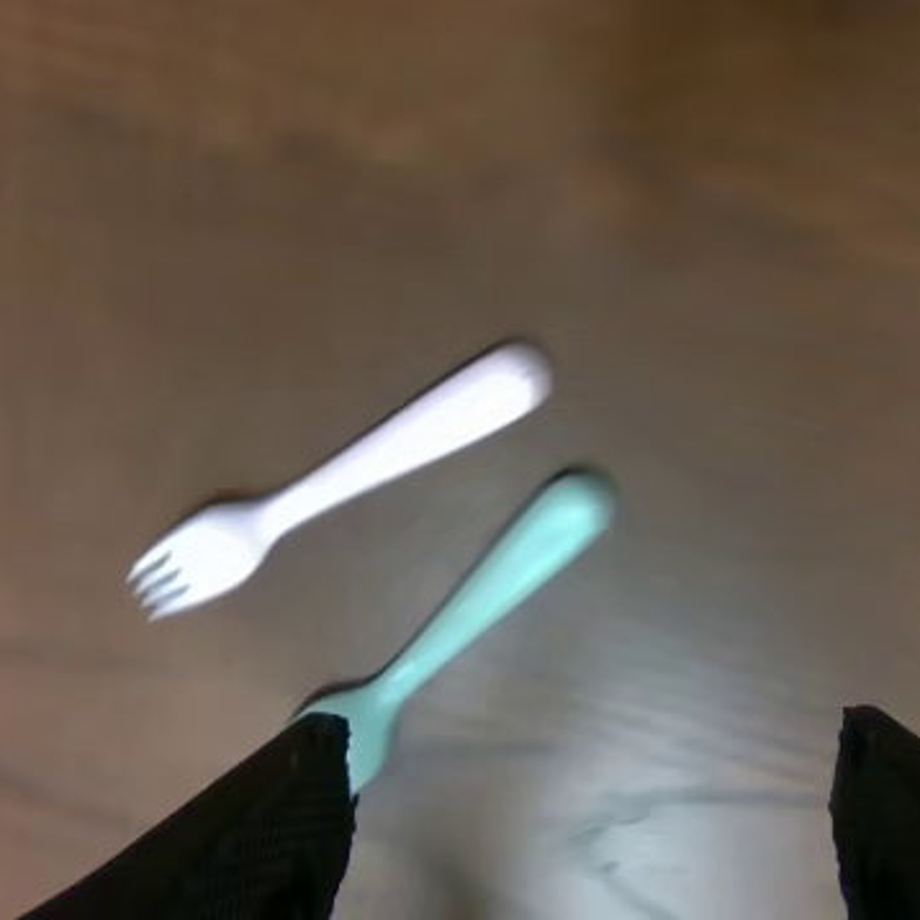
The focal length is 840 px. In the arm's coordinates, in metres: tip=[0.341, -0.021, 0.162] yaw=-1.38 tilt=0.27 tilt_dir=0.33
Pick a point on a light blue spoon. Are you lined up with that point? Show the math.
Light blue spoon: at (564, 517)
Where the gripper would land: (593, 462)
Gap right in the picture: about -0.010 m
Gap up in the picture: about -0.018 m
Picture right, in the arm's axes = (cos(yaw), sin(yaw)) = (cos(-1.38), sin(-1.38)) = (0.190, -0.982)
Picture up, in the arm's axes = (-sin(yaw), cos(yaw)) = (0.982, 0.190)
Move = gap right * picture right + gap up * picture up = -0.010 * (0.190, -0.982) + (-0.018) * (0.982, 0.190) = (-0.020, 0.006) m
Target = tip + move = (0.341, -0.021) + (-0.020, 0.006) = (0.321, -0.015) m
Distance to move = sqrt((-0.020)^2 + 0.006^2) = 0.021 m
Lined up (within 0.02 m)? 0.021 >= 0.02, so no
